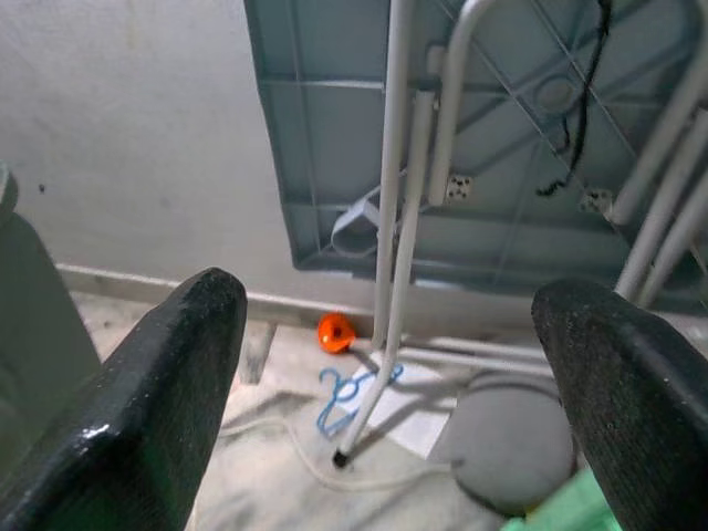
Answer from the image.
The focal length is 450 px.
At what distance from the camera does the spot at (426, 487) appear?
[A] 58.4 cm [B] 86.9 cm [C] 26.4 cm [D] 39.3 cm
[B] 86.9 cm
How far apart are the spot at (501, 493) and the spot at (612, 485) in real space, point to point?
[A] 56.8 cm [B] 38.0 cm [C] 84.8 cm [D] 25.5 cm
[C] 84.8 cm
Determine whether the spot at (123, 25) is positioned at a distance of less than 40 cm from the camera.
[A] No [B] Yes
[A] No
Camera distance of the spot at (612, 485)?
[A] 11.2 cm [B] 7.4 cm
[B] 7.4 cm
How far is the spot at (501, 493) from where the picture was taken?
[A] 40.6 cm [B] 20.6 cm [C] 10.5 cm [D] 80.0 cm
[D] 80.0 cm
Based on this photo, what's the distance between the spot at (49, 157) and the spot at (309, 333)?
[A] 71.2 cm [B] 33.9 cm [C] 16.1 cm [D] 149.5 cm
[A] 71.2 cm
